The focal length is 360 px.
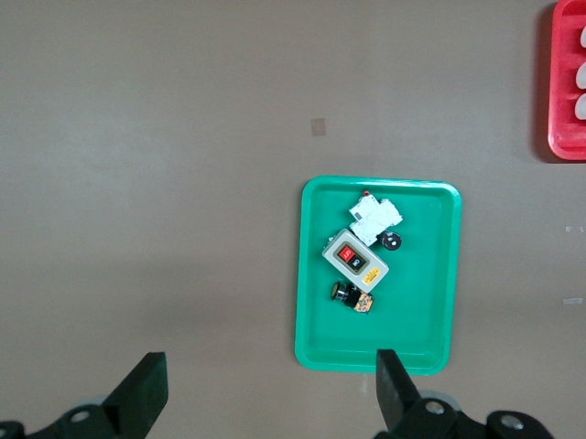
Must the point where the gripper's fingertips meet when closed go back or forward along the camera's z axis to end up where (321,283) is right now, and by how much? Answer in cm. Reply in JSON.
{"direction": "forward", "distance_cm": 45.5}

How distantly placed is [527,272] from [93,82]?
0.820 metres

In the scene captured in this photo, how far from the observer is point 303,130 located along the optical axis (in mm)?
604

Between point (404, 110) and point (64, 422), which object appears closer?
point (64, 422)

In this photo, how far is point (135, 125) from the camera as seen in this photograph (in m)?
0.608

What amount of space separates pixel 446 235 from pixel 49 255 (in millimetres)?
695

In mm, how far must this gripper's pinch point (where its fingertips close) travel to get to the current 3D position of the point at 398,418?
66

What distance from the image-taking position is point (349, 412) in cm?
63.9

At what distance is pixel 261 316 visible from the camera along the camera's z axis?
629mm

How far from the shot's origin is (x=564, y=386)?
62.9 cm

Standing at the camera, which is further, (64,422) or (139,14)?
(139,14)

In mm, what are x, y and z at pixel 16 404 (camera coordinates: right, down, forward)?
(-514, 333, 649)

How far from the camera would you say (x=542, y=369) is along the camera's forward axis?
62.8cm

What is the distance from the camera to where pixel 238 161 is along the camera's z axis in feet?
1.999

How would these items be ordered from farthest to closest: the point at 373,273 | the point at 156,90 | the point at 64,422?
1. the point at 156,90
2. the point at 373,273
3. the point at 64,422

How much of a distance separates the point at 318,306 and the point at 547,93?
53.1 cm

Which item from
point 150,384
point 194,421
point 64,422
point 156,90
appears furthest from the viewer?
point 194,421

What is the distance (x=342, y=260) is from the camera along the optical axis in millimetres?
563

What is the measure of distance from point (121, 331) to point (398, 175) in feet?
1.853

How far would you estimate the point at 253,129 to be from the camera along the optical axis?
0.605 m

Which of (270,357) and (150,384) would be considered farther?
(270,357)

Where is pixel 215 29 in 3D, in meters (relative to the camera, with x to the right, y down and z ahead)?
(-0.135, -0.326, 0.593)

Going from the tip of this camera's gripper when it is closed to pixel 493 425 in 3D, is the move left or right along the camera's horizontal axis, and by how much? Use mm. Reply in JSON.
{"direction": "right", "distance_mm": 64}

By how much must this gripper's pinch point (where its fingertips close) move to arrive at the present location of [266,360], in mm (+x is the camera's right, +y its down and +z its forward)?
(-42, 184, 471)

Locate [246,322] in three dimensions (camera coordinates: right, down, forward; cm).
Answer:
(-8.7, 17.6, 63.0)

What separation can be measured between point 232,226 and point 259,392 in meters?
0.306

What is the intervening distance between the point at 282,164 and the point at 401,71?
0.253m
